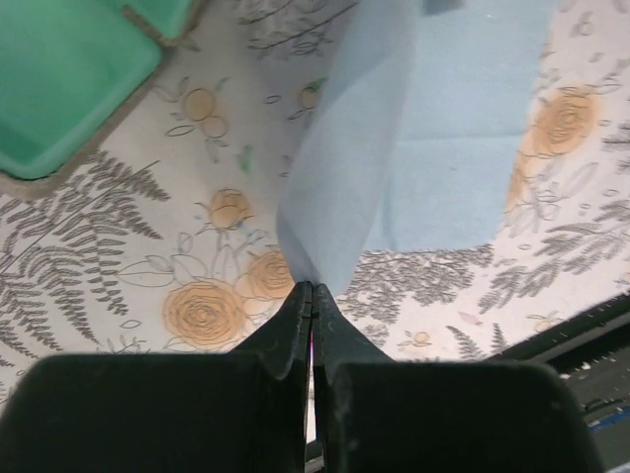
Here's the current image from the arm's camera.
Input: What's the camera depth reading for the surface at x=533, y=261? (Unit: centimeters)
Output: 20.1 centimeters
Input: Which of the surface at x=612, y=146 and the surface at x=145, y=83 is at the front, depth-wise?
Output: the surface at x=145, y=83
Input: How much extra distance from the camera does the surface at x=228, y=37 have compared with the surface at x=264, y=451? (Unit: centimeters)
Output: 9.7 centimeters
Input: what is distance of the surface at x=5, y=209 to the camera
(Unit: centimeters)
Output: 15.7 centimeters
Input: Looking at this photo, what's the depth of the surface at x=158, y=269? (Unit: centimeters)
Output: 17.6 centimeters
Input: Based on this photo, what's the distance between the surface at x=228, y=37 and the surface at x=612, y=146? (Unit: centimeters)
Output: 17.8 centimeters
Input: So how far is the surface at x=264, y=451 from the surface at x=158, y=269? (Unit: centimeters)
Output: 14.8 centimeters
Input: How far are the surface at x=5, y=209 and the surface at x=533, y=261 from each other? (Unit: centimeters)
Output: 24.7 centimeters
